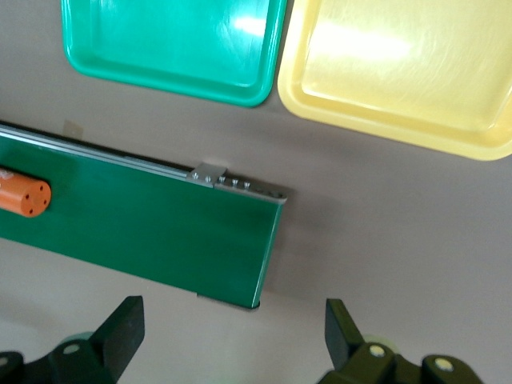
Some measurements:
- on the wrist cam picture how far up or down is the yellow tray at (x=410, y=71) from where the fingers aim
(Unit: mm) No need to be exact.
- 171mm up
- The yellow tray left of the gripper?
- No
- How far ahead along the tool axis is the yellow tray from the TCP (mm)? No need to be exact.
- 188mm
